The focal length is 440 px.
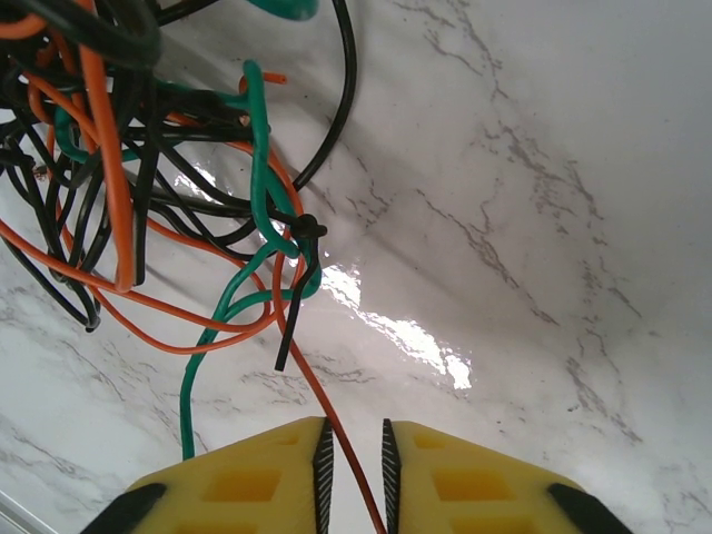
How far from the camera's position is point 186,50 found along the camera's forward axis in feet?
0.354

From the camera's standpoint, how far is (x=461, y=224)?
0.105 m

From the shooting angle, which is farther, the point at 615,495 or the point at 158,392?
the point at 158,392

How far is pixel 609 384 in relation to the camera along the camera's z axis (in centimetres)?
10.9

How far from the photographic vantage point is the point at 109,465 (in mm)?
173

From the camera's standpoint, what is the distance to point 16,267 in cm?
14.9

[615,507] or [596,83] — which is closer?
[596,83]

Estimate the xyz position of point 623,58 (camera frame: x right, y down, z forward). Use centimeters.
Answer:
(5.3, -4.2, 8.6)

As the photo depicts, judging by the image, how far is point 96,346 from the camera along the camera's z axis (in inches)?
5.98

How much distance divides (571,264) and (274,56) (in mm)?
85

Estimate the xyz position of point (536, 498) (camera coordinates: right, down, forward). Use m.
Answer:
(0.025, 0.032, 0.060)

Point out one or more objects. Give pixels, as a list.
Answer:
- orange cable [323, 401]

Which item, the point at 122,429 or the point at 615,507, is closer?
the point at 615,507

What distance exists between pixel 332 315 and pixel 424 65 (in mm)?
67

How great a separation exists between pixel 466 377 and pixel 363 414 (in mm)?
34

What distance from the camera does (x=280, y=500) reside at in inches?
2.37

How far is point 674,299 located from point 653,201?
24 mm

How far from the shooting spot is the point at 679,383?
0.104m
